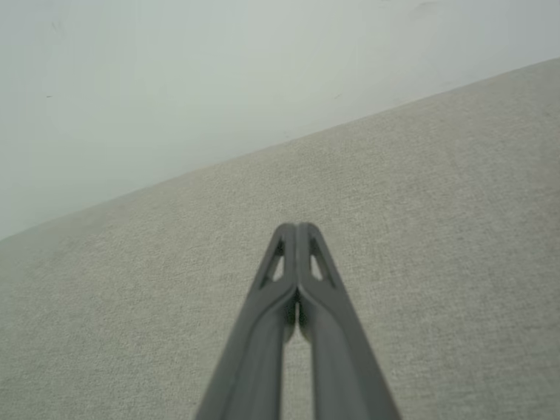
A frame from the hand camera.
i need the depth for the spot at (132,371)
Give it in cm. Return JSON. Answer: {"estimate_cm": 25.7}
Find the depth of the spot at (126,121). Give it in cm. Return JSON. Answer: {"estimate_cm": 67.9}
If I'm looking through this camera, how far away is the spot at (169,273), in cm? Return JSON. Answer: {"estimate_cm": 32.9}
how far apart the spot at (507,393) and the spot at (169,273)
Give it in cm. Return JSON. Answer: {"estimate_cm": 26.8}
How much greater is the camera distance to the spot at (425,4) than to the spot at (52,319), in cm? Return JSON. Answer: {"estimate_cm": 16.9}
